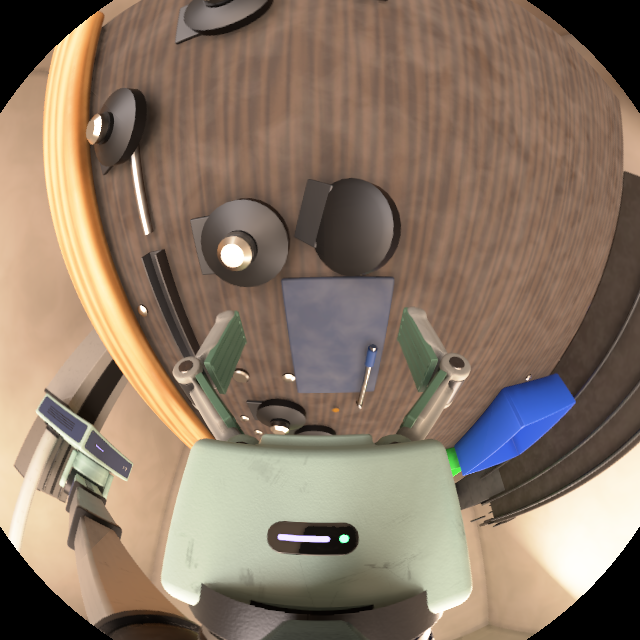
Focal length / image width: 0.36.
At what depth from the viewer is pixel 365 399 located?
0.453 meters

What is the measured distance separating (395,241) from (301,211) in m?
0.113

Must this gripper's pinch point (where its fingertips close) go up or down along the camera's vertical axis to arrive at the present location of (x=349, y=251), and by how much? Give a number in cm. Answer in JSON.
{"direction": "up", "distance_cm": 6.9}

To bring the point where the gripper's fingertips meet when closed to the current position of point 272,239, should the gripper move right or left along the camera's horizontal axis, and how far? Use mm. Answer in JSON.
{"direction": "left", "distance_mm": 53}

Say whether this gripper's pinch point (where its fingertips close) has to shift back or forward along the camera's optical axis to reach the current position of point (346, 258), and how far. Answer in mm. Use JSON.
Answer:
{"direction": "forward", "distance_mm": 82}

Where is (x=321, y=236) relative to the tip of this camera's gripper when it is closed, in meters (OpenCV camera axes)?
(0.001, -0.091, 0.094)

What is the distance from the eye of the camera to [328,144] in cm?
19.8

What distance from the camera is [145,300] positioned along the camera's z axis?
1.032 feet

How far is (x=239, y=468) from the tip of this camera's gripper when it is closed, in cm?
9.9

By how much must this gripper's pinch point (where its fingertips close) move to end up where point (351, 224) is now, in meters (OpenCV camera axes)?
(0.029, -0.093, 0.066)

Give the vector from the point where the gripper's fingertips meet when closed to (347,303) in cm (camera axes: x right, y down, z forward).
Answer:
(3.7, -2.5, 17.2)

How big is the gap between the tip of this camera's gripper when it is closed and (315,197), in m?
0.156

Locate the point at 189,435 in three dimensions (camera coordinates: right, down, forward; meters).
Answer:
(-0.365, 0.323, 0.514)

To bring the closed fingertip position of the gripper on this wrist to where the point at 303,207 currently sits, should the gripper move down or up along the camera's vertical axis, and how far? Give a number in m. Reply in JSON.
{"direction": "up", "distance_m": 0.128}

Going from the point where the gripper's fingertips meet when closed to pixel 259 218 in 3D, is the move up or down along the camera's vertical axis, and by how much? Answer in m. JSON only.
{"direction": "up", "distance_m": 0.112}

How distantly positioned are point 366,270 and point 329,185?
9.5 centimetres

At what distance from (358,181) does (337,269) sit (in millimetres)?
92

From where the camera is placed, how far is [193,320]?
338 mm

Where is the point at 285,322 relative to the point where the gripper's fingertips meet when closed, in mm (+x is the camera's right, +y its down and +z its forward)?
(-52, 1, 202)

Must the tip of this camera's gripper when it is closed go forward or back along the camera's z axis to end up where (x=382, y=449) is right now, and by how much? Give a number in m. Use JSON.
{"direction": "back", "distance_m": 0.086}
